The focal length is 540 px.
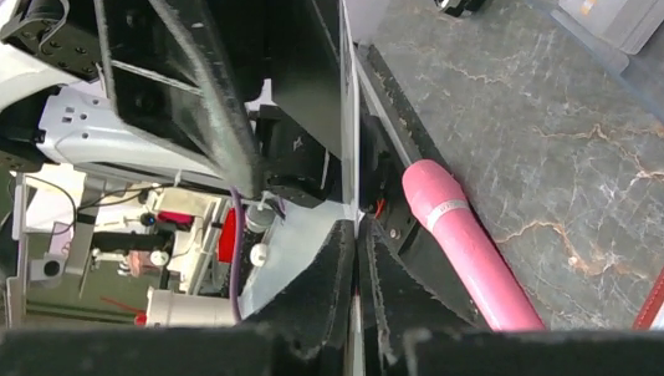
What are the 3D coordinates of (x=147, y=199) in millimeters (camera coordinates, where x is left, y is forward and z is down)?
(470, 1406, 29)

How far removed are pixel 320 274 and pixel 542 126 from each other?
312 mm

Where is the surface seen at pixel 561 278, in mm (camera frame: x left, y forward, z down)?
(-141, 324, 55)

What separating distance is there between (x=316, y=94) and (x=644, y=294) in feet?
0.673

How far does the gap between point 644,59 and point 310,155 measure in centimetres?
29.9

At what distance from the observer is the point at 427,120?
53.0cm

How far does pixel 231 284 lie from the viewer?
1.041 meters

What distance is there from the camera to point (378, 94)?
658 millimetres

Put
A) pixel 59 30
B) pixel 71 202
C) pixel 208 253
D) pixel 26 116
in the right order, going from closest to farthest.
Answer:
1. pixel 59 30
2. pixel 26 116
3. pixel 71 202
4. pixel 208 253

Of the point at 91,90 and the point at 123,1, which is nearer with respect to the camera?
the point at 123,1

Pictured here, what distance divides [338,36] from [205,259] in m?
1.237

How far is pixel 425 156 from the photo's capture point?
1.699 feet

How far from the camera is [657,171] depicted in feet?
0.908

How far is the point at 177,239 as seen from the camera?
1552 mm

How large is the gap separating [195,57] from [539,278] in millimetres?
272

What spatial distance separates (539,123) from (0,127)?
45.0 cm

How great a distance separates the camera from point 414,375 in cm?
3.3

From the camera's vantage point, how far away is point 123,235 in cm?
146.8

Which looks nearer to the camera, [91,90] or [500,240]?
[500,240]

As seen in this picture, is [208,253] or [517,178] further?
[208,253]

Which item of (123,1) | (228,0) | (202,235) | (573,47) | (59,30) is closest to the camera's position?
(123,1)

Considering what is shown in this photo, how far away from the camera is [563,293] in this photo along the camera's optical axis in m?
0.320

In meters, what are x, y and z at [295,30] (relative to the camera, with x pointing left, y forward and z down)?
(0.013, 0.192, -0.057)
